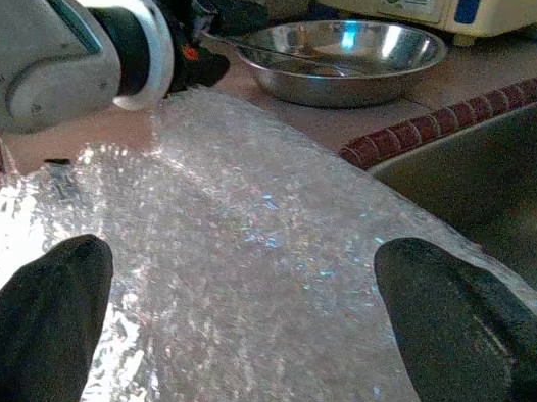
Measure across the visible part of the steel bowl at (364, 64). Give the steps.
Actual size ≈ 14.2 cm
Opposite edges: (246, 64), (437, 64)
Apparent size = 437 − 246 = 191 px
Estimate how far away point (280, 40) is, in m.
0.378
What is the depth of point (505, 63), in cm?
34.6
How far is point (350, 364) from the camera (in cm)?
11.0
